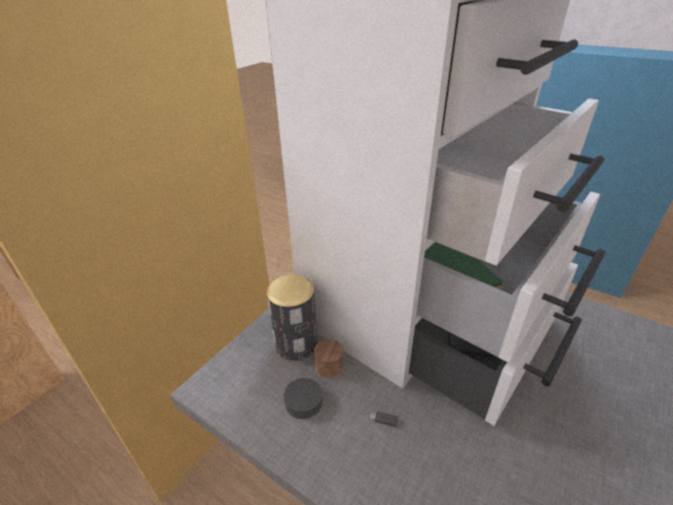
<question>Depth estimate for the plug at column 384, row 418, please.</question>
<answer>0.531 m.</answer>
<question>Depth estimate for pixel column 283, row 336, please.</question>
<answer>0.585 m.</answer>
<question>Depth estimate for the cylinder at column 329, row 358, please.</question>
<answer>0.578 m.</answer>
<question>Depth estimate for the can at column 293, row 316, please.</question>
<answer>0.559 m.</answer>
<question>Depth estimate for the cap at column 303, row 398, please.</question>
<answer>0.545 m.</answer>
<question>Depth estimate for pixel column 294, row 357, please.</question>
<answer>0.608 m.</answer>
<question>I need the depth offset of pixel column 487, row 468 relative to pixel column 405, row 116, please.</question>
<answer>0.114 m.</answer>
